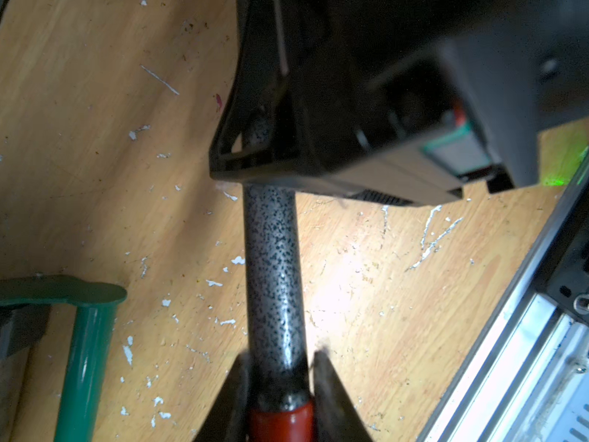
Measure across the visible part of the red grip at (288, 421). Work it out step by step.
True size ≈ 1.6 cm
Edges: (249, 421), (313, 421)
Size in pixels = 313 - 249 = 64 px
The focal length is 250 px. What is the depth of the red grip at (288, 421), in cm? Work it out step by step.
Depth = focal length * true size / size in pixels = 250 * 1.6 / 64 = 6.2 cm
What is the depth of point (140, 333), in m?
0.18
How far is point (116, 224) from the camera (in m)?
0.18
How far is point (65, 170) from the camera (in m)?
0.17
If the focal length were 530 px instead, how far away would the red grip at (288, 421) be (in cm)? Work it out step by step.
Depth = focal length * true size / size in pixels = 530 * 1.6 / 64 = 13.2 cm
